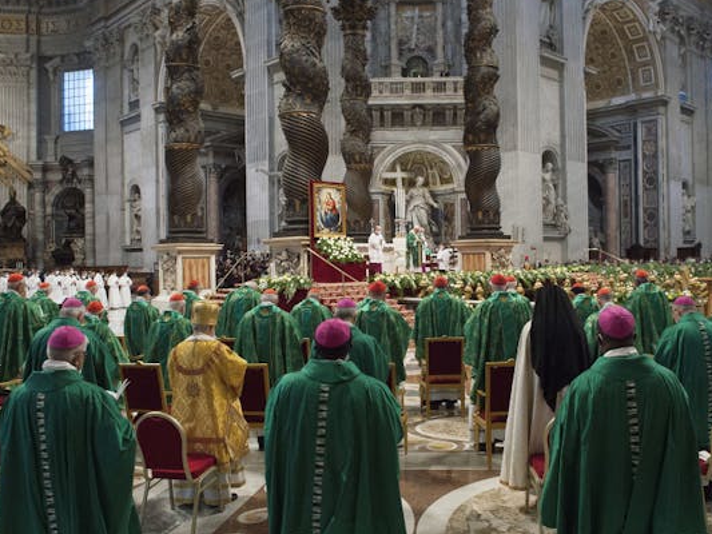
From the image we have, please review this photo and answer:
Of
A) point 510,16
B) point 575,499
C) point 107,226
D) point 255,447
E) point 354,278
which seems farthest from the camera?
point 107,226

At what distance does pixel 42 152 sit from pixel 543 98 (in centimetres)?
2571

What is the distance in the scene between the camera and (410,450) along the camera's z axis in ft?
23.2

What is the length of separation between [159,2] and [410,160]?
12973mm

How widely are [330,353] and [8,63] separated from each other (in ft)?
129

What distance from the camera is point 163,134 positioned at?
3049 cm

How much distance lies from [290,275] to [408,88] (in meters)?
13.3

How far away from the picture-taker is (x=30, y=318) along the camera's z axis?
854 centimetres

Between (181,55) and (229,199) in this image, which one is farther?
(229,199)

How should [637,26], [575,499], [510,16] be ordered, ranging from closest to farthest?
[575,499], [510,16], [637,26]

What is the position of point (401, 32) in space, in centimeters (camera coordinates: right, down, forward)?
(155, -793, 2511)

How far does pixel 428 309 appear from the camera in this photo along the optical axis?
898 cm

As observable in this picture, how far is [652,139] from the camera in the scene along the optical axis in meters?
30.0

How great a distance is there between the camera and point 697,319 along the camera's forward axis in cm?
559

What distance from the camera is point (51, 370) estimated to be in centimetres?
338

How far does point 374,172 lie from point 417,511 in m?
19.0

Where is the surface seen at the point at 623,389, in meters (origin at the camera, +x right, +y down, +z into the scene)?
(1.13, 0.52, 3.06)

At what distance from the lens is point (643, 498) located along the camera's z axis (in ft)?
9.91

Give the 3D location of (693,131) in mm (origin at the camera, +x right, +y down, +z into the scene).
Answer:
(15007, -6027, 32026)

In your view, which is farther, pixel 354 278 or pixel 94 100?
pixel 94 100

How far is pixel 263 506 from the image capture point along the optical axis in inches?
221

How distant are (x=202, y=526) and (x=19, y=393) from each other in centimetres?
225

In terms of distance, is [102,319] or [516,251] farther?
[516,251]
